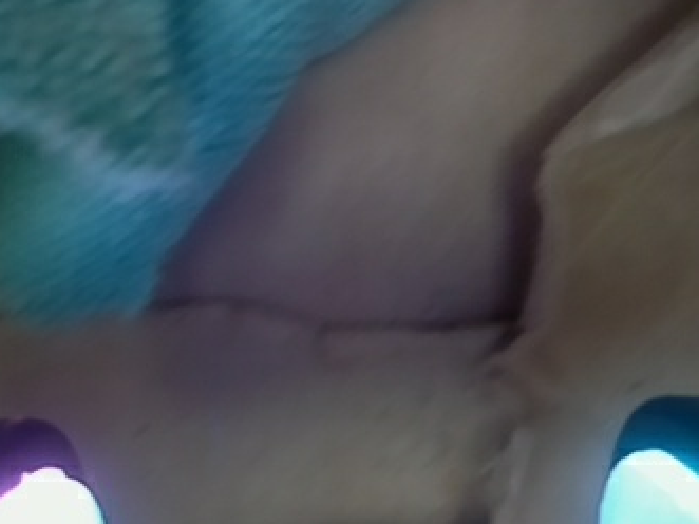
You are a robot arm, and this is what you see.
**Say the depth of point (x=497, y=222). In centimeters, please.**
Approximately 9.8 cm

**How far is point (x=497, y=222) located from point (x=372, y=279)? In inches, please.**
Approximately 0.8 in

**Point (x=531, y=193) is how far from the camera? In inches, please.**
Approximately 3.8 in

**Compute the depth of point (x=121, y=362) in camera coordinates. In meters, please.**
Approximately 0.096 m

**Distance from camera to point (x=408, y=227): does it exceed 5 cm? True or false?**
True

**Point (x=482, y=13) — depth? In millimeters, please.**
Approximately 88 mm

